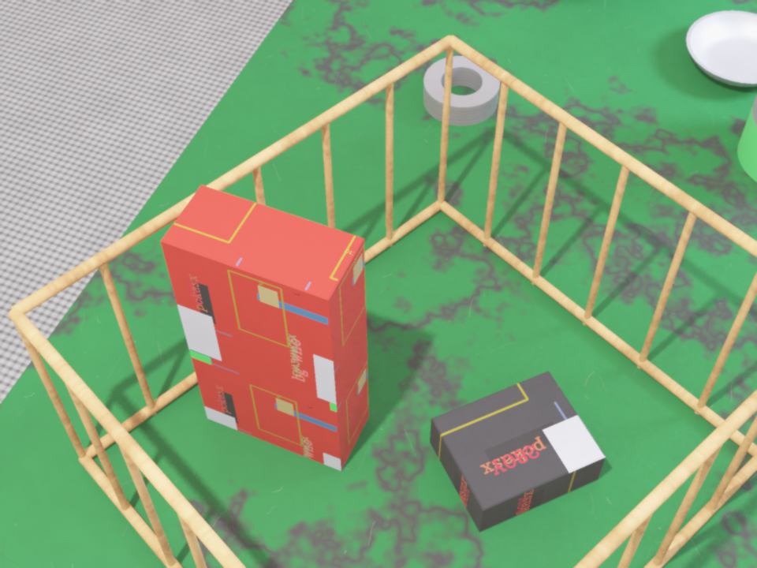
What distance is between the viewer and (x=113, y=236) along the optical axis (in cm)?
153.5

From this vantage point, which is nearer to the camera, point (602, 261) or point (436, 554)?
point (436, 554)

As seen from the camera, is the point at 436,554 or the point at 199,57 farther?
the point at 199,57

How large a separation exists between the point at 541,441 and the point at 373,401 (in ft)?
0.36

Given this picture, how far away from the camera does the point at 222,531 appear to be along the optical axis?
1.991 ft

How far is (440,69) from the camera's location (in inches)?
32.13

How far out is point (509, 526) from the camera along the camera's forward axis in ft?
1.99

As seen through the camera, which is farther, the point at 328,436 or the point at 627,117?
the point at 627,117

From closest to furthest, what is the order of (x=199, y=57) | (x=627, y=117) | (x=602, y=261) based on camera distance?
1. (x=602, y=261)
2. (x=627, y=117)
3. (x=199, y=57)

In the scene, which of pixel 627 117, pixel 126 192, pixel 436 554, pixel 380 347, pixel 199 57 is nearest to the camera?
pixel 436 554

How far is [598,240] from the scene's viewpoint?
0.74 m

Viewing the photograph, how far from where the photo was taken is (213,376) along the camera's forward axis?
604 millimetres

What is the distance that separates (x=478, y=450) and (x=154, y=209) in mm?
304

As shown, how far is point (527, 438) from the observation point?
1.997ft

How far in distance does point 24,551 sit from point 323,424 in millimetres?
185

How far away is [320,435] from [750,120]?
394 mm

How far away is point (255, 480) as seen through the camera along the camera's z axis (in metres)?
0.63

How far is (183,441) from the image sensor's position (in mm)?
642

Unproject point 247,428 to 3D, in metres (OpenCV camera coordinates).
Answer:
(-0.079, 0.087, 0.638)

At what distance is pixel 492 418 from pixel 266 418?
131mm

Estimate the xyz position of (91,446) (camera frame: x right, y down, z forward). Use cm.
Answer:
(-17.2, 9.7, 63.2)

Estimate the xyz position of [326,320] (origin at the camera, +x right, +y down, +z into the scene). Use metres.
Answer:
(-0.025, 0.018, 0.508)

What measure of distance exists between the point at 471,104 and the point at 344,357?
0.31 m
